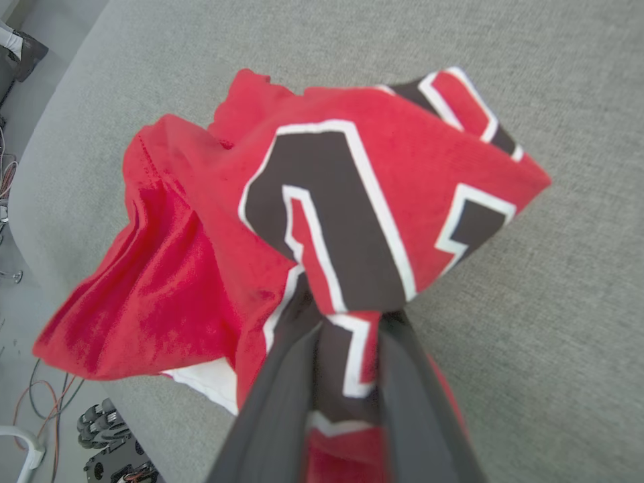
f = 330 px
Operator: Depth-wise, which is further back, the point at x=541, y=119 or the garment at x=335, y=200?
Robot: That's the point at x=541, y=119.
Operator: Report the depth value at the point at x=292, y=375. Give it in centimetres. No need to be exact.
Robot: Depth: 6 centimetres.
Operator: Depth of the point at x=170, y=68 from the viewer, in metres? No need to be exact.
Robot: Its depth is about 0.29 metres.
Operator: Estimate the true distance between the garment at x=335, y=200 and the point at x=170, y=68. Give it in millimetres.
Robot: My estimate is 292 millimetres.
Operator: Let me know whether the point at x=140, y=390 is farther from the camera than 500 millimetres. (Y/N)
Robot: N
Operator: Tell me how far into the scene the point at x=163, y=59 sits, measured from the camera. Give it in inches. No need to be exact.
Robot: Somewhere near 12 inches.
